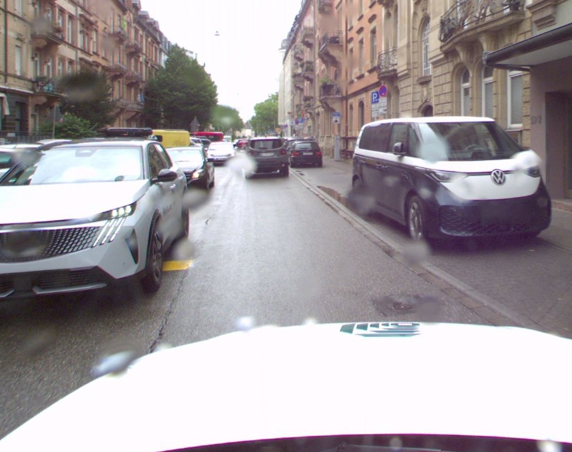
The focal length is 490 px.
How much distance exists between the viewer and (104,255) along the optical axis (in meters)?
4.87

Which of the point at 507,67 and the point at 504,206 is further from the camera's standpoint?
the point at 507,67

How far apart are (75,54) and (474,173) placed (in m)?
42.4

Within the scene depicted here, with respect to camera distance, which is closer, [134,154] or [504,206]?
[504,206]

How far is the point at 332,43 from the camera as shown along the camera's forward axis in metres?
30.8

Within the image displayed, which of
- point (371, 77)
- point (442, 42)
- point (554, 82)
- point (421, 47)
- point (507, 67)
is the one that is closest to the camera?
point (554, 82)

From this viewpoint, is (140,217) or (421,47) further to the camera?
(421,47)

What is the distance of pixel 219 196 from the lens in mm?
14616

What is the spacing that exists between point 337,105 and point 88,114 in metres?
16.9

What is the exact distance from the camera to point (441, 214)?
6.25m

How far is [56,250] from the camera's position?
4.77 m

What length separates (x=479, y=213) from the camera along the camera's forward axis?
6.21 meters

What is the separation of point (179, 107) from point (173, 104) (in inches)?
31.1

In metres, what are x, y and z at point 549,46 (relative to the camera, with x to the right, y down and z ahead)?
(4.48, -2.96, 7.31)

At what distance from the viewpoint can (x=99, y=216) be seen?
4995 millimetres

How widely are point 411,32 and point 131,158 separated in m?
14.1

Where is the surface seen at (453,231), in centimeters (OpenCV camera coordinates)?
(222, 8, 626)

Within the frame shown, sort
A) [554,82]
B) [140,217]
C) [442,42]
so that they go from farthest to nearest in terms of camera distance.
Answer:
[442,42], [554,82], [140,217]

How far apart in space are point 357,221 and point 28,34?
3212 cm

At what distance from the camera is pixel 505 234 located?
6174mm

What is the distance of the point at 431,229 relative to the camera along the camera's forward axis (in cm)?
630

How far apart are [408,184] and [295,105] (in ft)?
209

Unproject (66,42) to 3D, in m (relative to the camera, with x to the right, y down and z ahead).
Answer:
(-16.96, -14.42, 40.32)
